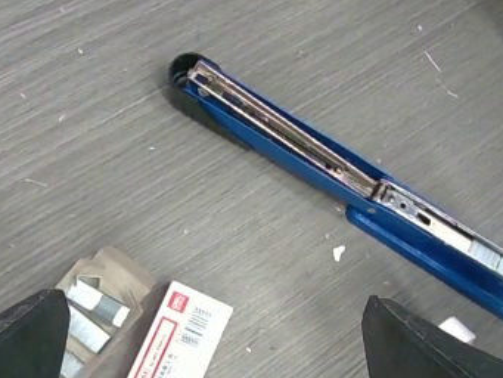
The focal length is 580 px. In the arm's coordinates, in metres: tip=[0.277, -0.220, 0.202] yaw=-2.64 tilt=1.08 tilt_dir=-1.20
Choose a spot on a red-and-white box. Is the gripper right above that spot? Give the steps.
Red-and-white box: at (183, 338)
Where the gripper would land: (139, 325)
Error right in the picture ≈ 0.023 m
Error up in the picture ≈ -0.007 m
Picture right, in the arm's axes = (cos(yaw), sin(yaw)) = (cos(-2.64), sin(-2.64)) = (-0.877, -0.481)
Picture up, in the arm's axes = (-sin(yaw), cos(yaw)) = (0.481, -0.877)
Move = error right × picture right + error up × picture up = 0.023 × (-0.877, -0.481) + (-0.007) × (0.481, -0.877) = (-0.024, -0.005) m
Goal = tip + move = (0.277, -0.220) + (-0.024, -0.005) = (0.253, -0.225) m
Distance to move = √((-0.024)² + (-0.005)²) = 0.025 m
Lined up (within 0.02 m)? 0.025 ≥ 0.02, so no
